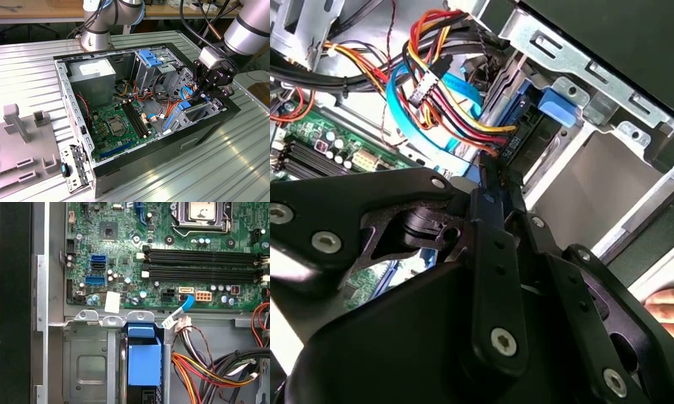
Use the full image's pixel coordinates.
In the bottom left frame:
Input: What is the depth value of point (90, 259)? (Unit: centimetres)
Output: 30.3cm from the camera.
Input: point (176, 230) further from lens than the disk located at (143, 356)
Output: yep
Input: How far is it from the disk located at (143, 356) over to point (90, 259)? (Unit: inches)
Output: The distance is about 6.8in.
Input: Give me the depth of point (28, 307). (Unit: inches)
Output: 5.7in from the camera.
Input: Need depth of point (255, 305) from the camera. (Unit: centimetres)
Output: It's about 31.5cm away.
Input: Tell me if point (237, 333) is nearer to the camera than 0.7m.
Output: yep
